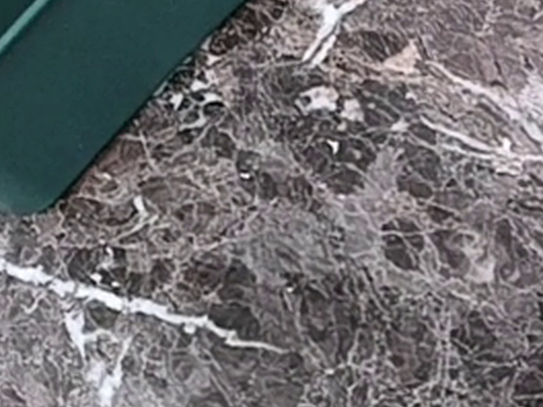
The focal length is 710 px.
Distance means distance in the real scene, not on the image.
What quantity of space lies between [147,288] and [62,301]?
0.131 feet

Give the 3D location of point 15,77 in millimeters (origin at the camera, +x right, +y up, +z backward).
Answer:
(-89, 46, -233)

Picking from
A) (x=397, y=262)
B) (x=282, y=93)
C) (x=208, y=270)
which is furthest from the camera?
(x=282, y=93)

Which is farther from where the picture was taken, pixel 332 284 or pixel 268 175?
pixel 268 175

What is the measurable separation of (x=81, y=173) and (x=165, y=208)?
45 mm

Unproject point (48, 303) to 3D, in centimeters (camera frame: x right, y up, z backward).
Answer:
(-9.2, -3.9, -27.9)

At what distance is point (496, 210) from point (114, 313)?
14.7 centimetres

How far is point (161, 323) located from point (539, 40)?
0.178 metres

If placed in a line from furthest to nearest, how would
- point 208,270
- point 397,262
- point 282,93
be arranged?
1. point 282,93
2. point 208,270
3. point 397,262

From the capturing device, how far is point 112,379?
0.835 feet

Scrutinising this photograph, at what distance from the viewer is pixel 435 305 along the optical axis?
8.81 inches

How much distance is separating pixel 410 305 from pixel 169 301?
90 mm

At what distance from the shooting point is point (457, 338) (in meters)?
0.217

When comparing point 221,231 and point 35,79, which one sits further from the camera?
point 221,231

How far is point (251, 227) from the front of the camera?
25.9cm

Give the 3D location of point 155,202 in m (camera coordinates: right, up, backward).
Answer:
(-0.046, 0.001, -0.280)

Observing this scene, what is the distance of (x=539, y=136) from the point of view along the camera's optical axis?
235 mm

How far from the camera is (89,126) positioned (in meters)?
0.279

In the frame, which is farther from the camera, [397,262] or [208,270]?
[208,270]

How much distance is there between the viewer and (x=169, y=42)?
0.934 feet

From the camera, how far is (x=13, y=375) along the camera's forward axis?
271 mm

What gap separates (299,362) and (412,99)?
10.5 centimetres

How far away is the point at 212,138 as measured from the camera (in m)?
0.282
